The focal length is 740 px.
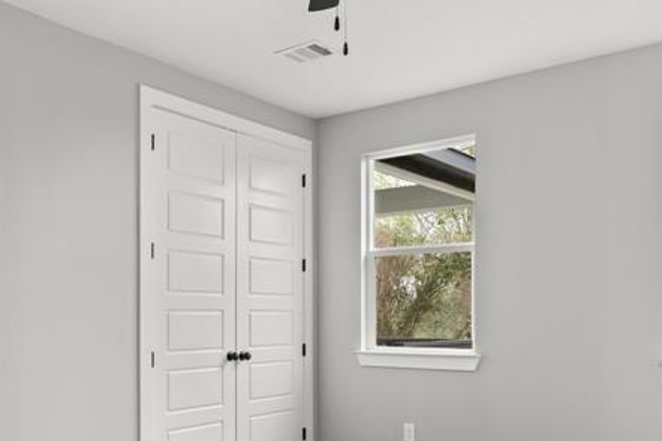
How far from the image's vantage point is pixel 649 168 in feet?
15.0

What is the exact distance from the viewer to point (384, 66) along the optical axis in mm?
4878

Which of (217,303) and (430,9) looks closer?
(430,9)

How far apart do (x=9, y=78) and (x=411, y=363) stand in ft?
10.6

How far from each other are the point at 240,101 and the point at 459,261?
1.90m

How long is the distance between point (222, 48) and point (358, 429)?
9.60ft

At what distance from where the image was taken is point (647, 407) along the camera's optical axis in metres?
4.40

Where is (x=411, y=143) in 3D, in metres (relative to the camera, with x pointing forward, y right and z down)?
(5.58, 0.56, -0.53)

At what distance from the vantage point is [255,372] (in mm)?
5213

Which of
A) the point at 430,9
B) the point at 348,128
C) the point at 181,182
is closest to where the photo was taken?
the point at 430,9

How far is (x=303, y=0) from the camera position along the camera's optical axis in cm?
389

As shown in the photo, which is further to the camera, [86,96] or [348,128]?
[348,128]

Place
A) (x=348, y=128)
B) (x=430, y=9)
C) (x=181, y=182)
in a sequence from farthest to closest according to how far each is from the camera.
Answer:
(x=348, y=128) > (x=181, y=182) > (x=430, y=9)

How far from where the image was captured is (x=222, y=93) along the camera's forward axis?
5.17m

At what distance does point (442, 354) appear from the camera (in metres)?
5.20

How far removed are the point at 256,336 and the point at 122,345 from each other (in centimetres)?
127

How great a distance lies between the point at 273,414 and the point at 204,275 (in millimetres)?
1249

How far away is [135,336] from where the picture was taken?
14.1 ft

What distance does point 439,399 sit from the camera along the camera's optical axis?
204 inches

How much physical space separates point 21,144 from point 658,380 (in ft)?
12.3

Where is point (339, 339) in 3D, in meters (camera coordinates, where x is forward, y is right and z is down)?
(5.75, 0.05, 0.94)

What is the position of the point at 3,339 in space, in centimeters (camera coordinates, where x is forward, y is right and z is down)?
(356, -165, 60)
